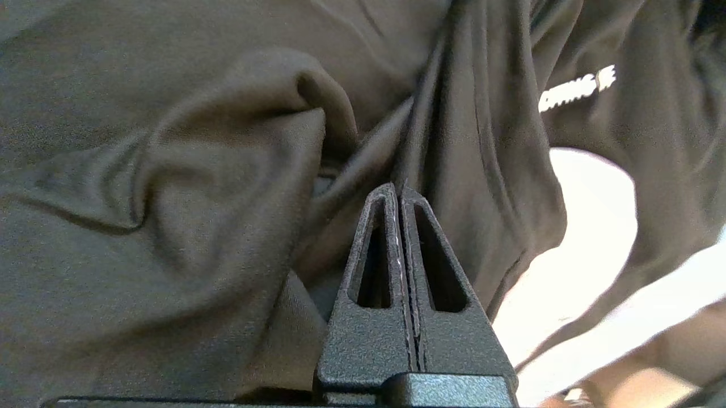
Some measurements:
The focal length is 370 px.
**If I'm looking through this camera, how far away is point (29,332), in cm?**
Depth: 11.0 cm.

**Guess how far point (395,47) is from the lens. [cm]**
Somewhere near 15.0 cm.

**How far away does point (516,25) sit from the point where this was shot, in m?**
0.155 m.

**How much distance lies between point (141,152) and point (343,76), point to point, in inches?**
That's roughly 3.0 in.

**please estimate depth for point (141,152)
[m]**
Its depth is about 0.118 m.

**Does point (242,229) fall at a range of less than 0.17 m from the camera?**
yes

